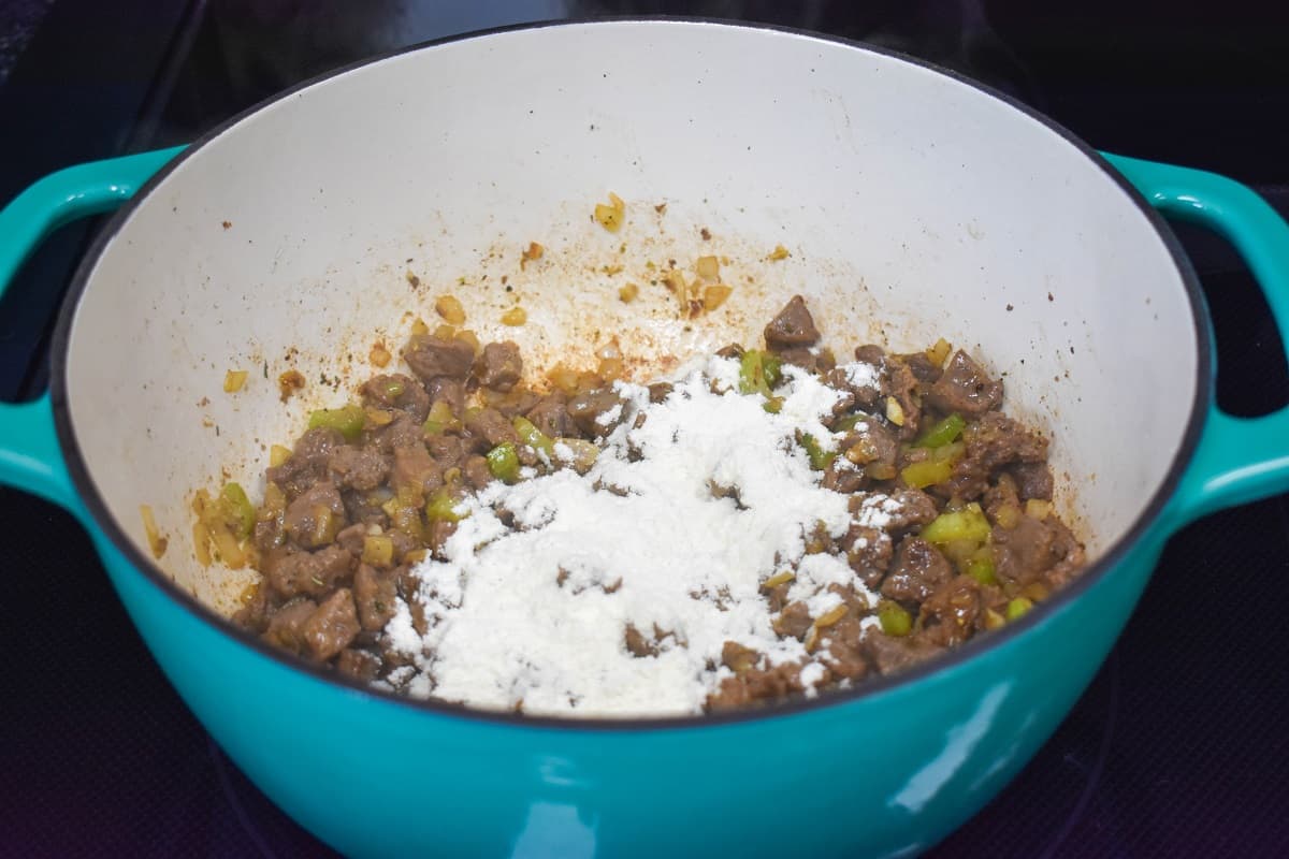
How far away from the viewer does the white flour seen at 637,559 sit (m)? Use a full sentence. From where the picture was taken, the white flour seen at 637,559 is about 0.466 m away.
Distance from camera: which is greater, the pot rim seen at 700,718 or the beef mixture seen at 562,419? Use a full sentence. Comparing the beef mixture seen at 562,419 and the pot rim seen at 700,718, the more distant object is the beef mixture.
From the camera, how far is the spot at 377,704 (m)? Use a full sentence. Relative to the camera, the spot at 377,704 sits at a depth of 0.354 m.
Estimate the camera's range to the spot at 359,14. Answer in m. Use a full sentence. In camera coordinates, the spot at 359,14 has a depth of 0.585 m.
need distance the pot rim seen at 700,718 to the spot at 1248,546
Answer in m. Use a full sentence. Measured point to point, the pot rim seen at 700,718 and the spot at 1248,546 are 0.219 m apart.
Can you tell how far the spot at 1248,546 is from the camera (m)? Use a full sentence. Relative to the camera, the spot at 1248,546 sits at a depth of 0.501 m.
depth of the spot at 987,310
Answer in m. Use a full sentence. The range from the camera to the spot at 987,310 is 0.510 m.
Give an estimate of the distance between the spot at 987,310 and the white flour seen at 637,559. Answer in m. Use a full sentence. The 3D distance between the spot at 987,310 and the white flour seen at 637,559 comes to 0.124 m.
